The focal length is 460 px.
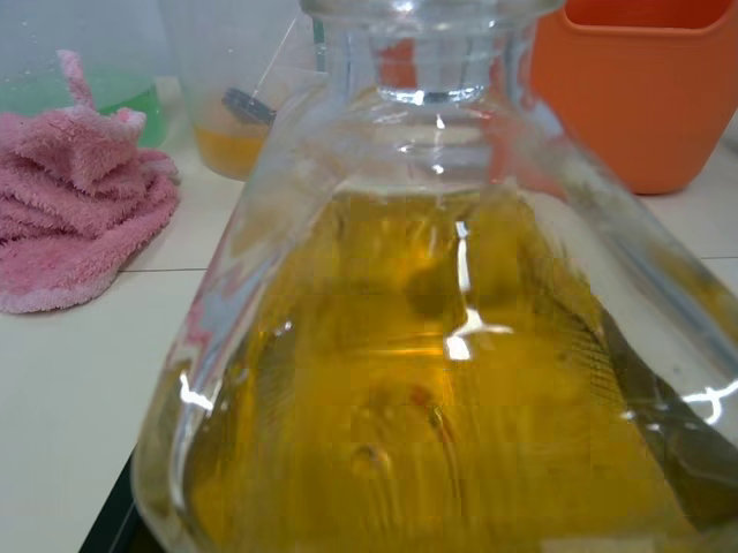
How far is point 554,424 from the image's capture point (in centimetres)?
8.2

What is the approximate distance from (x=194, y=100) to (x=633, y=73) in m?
0.268

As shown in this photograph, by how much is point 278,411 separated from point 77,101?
0.261 m

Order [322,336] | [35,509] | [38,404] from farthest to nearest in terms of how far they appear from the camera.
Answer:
[38,404] → [35,509] → [322,336]

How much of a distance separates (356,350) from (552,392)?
39 millimetres

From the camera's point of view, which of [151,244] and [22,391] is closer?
[22,391]

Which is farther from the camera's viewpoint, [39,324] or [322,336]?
[39,324]

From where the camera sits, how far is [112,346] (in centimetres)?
19.5

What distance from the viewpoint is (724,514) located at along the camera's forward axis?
0.075m

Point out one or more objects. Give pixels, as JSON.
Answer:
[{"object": "yellow bottle", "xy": [438, 334]}]

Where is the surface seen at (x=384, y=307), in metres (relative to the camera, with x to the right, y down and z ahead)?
(0.004, 0.007, 0.102)

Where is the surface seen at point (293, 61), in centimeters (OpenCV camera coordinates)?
(-4.5, -13.5, 28.4)

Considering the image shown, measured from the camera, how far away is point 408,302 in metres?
0.103

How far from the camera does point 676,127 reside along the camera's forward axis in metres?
0.259

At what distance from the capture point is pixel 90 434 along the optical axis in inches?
6.27

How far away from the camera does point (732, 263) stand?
247 millimetres

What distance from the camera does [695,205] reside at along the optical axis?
299 millimetres
